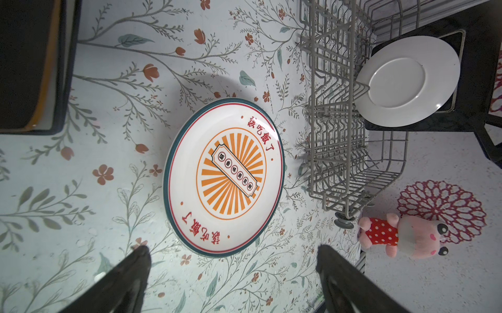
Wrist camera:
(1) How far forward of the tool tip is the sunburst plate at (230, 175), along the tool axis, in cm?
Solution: 12
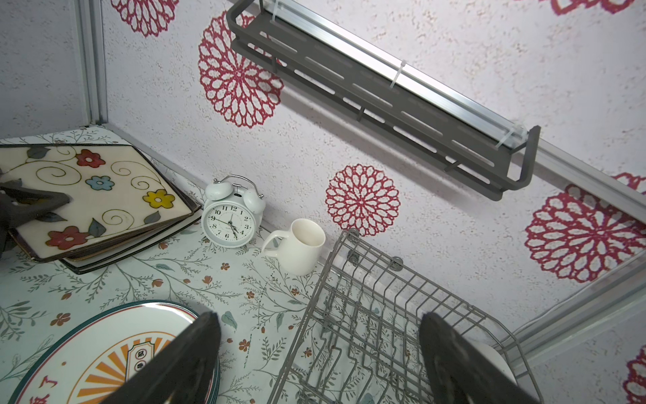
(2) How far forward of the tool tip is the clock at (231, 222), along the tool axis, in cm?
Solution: 32
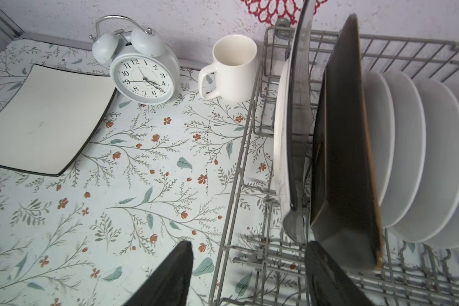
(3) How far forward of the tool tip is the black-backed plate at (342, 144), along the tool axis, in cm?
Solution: 6
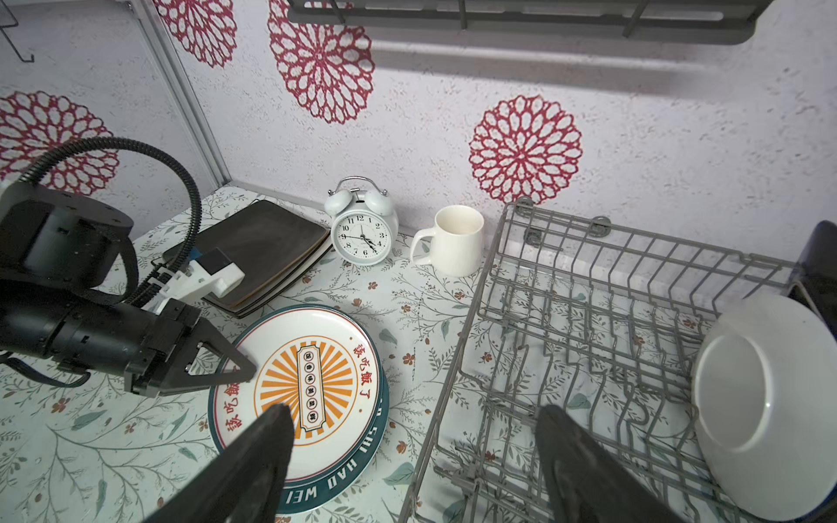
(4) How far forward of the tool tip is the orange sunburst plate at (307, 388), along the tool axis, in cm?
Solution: 18
